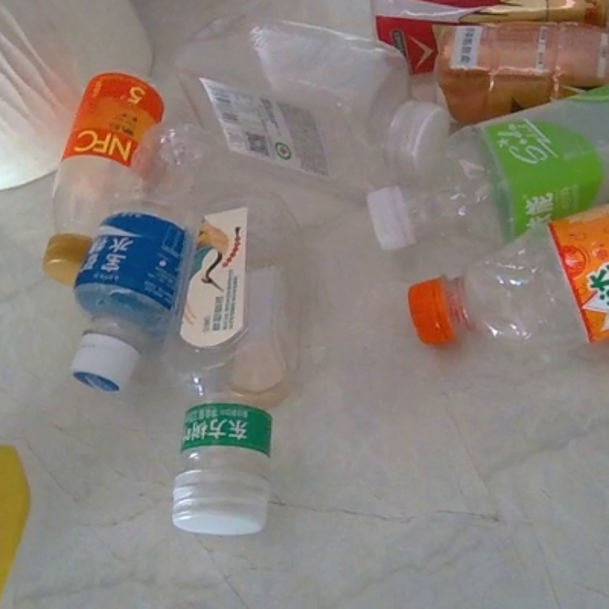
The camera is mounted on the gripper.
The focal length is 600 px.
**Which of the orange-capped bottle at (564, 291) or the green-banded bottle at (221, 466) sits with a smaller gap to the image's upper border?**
The orange-capped bottle

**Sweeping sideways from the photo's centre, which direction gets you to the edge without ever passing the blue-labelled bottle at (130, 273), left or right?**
Right

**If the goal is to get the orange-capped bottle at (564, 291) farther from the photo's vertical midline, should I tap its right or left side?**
Left

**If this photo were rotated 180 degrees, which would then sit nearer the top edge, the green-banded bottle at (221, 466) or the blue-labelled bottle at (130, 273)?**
The green-banded bottle

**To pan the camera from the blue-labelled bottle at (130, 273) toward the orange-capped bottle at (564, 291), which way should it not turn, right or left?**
Left

